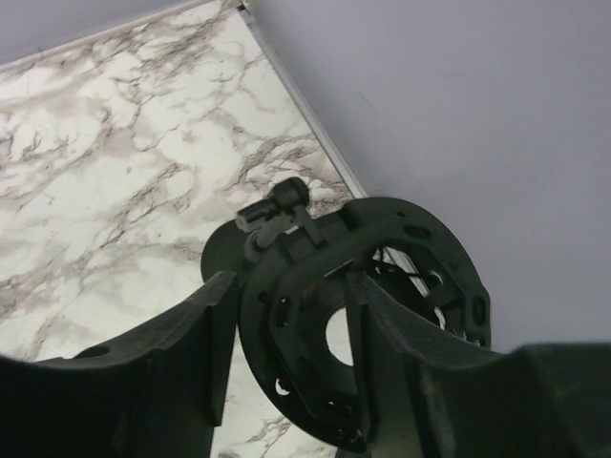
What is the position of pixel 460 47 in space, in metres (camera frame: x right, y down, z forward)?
(0.118, -0.143, 0.288)

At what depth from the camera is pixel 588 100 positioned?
23.1cm

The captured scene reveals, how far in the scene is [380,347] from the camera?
0.08 m

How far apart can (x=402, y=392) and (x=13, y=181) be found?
0.48 meters

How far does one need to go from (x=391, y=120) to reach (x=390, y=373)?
1.207 feet

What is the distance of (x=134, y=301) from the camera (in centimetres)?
40.3

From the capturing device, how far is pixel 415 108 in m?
0.36

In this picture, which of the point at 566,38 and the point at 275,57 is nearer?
the point at 566,38

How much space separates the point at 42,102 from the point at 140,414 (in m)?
0.49

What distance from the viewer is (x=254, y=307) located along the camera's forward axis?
147 mm

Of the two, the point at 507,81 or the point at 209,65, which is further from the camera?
the point at 209,65

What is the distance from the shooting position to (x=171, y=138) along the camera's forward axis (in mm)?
448

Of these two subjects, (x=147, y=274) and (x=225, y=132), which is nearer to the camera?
(x=147, y=274)

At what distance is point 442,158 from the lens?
1.201ft

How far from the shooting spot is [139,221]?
42.1cm

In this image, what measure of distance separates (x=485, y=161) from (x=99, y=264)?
15.76 inches

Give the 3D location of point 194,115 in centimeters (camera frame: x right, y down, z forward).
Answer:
(-14.0, -14.1, 45.9)

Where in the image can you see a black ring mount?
[305,277]
